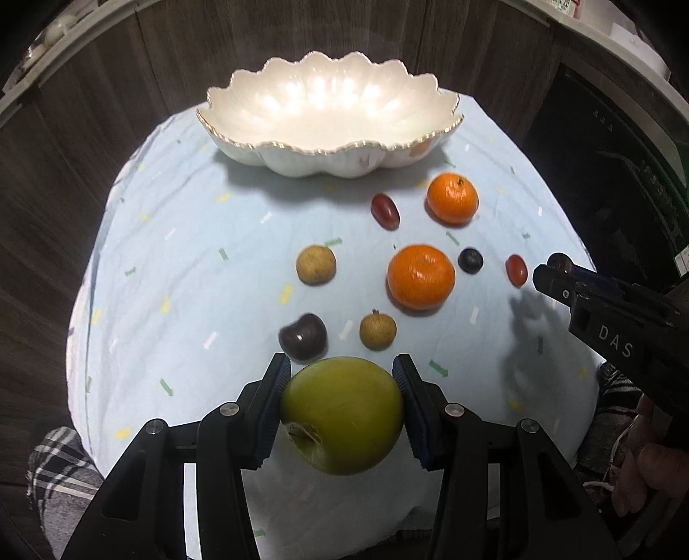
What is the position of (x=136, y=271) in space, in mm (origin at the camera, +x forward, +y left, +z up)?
(186, 185, 19)

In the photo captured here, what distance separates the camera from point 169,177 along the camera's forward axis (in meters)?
0.24

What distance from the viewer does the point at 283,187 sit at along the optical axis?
9.06 inches

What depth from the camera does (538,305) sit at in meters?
0.18

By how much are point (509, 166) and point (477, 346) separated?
0.808 ft

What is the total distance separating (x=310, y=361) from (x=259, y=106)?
0.32m

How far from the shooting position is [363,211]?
0.22 meters

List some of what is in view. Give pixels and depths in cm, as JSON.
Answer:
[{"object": "blueberry", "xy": [470, 260], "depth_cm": 19.0}, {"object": "green apple", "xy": [342, 415], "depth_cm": 7.7}, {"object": "white scalloped bowl", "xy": [331, 116], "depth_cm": 28.1}, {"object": "pale blue cloth", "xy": [172, 302], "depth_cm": 17.6}]

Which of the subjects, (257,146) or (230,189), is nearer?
(257,146)

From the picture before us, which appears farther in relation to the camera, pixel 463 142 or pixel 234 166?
pixel 463 142

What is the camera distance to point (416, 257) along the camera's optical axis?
0.16 metres

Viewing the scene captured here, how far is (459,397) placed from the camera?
15.4cm

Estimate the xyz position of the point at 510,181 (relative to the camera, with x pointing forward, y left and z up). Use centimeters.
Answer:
(24.5, -20.0, 13.2)

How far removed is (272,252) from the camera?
7.83 inches

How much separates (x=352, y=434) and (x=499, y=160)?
0.34 m

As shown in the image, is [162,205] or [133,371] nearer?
[133,371]

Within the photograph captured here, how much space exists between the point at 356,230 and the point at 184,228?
6.17 inches

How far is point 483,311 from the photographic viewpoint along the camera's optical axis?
0.18 m
